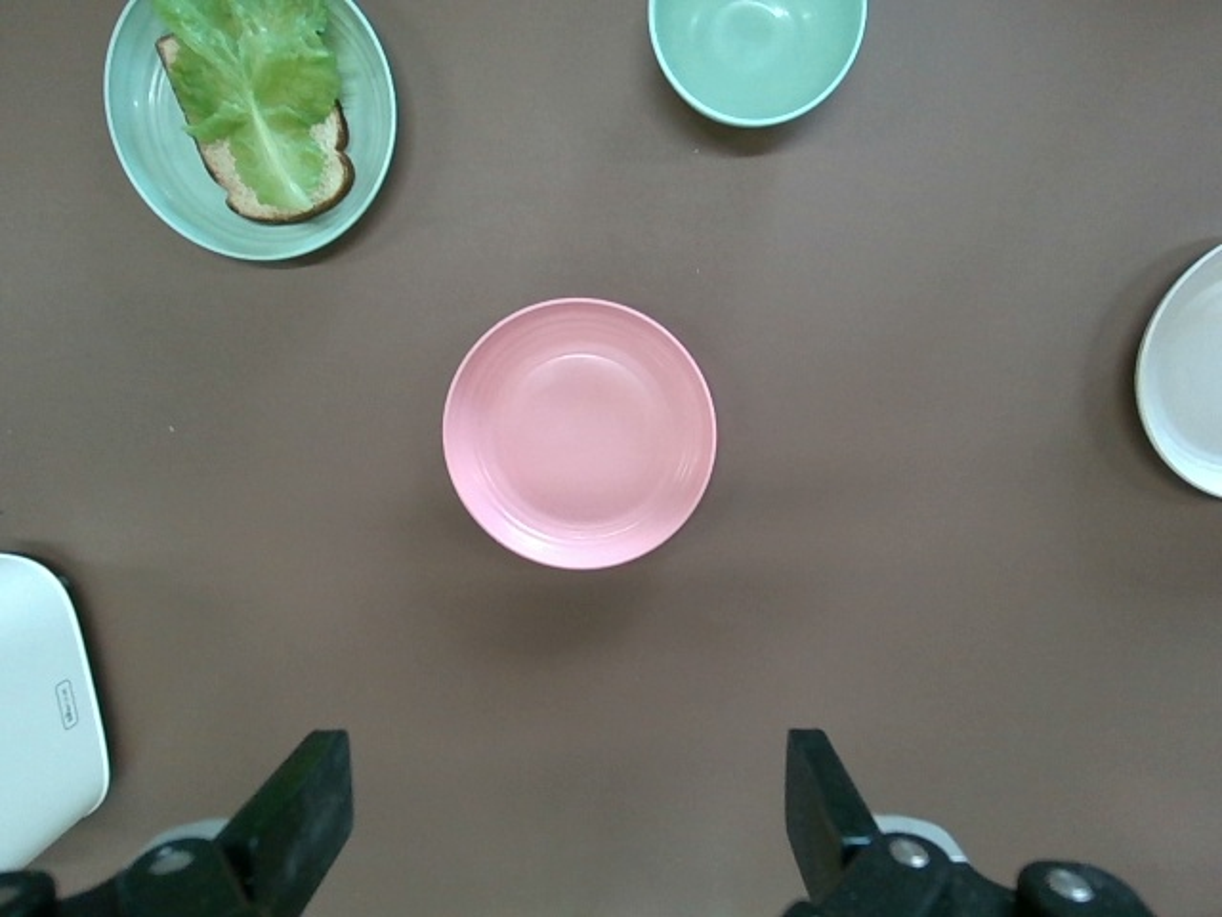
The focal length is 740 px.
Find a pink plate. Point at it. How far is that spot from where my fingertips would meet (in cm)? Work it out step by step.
Where the fingertips would meet: at (570, 746), depth ~ 16.4 cm
Pink plate: at (581, 432), depth ~ 55.6 cm
Ahead = object depth - fingertip depth = 55.6 - 16.4 = 39.2 cm
Right of the fingertips ~ -1.6 cm
Down from the fingertips ~ -8.8 cm
Distance = sqrt(ahead**2 + right**2 + down**2) = sqrt(39.2**2 + (-1.6)**2 + (-8.8)**2) = 40.2 cm
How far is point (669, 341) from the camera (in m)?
0.523
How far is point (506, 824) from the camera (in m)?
0.624
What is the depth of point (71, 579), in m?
0.594
